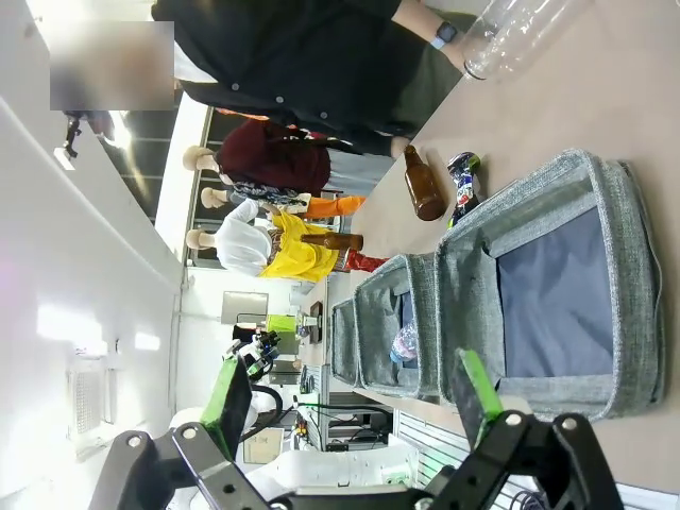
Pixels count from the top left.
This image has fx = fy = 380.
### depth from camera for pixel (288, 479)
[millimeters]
about 905 mm

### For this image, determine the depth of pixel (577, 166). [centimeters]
about 27.4 cm

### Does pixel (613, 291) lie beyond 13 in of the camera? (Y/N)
N

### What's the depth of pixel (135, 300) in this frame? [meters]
about 3.882 m

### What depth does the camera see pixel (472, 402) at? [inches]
about 4.4 in

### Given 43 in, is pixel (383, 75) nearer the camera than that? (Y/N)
Y

